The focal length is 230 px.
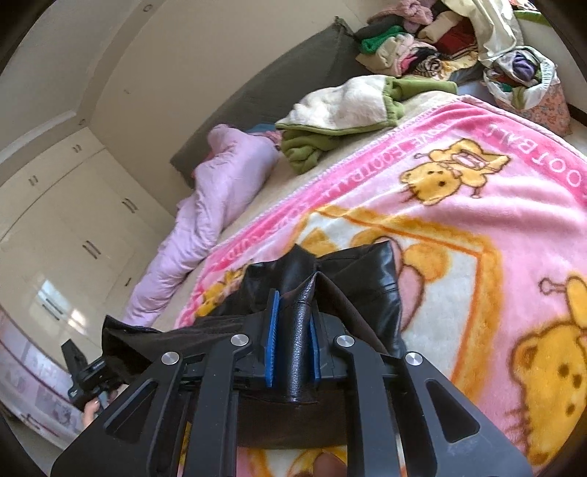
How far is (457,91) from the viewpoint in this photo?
53.6 cm

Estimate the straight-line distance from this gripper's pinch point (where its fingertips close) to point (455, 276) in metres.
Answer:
0.204

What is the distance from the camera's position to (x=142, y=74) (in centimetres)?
151.2

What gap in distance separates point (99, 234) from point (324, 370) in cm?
265.7

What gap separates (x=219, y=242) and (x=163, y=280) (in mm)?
302

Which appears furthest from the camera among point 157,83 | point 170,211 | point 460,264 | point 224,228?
point 170,211

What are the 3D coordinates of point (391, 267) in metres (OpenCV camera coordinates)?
(0.117, 0.032, 0.246)

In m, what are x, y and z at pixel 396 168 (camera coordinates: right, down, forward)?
(0.222, -0.153, 0.427)

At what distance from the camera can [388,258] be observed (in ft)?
0.826

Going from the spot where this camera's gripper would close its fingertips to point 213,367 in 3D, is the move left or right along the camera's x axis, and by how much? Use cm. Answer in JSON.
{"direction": "left", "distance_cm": 2.6}

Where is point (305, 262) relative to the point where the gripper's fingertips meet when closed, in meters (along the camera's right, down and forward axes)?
(0.021, 0.000, 0.248)

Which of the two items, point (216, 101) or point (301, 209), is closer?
point (301, 209)

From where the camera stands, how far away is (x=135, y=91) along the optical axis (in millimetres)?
1630

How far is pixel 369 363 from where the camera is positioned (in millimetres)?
62

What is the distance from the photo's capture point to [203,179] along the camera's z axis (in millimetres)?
957

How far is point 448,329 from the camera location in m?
0.178

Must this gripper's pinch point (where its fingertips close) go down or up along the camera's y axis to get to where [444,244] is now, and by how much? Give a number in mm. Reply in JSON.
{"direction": "up", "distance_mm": 31}

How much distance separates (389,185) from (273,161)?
86.7 cm

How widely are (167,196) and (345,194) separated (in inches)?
107.29

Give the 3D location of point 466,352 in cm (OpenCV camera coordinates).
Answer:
(16.7, 10.7, 14.6)

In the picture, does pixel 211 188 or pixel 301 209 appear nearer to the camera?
pixel 301 209

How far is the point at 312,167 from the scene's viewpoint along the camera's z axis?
0.803 metres

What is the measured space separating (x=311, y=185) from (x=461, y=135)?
1.440ft

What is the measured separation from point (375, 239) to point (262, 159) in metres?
0.873

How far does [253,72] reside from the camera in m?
1.594

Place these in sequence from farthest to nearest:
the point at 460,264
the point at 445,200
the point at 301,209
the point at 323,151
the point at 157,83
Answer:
the point at 157,83 > the point at 323,151 > the point at 301,209 > the point at 445,200 > the point at 460,264

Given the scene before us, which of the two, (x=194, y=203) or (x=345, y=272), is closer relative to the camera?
(x=345, y=272)
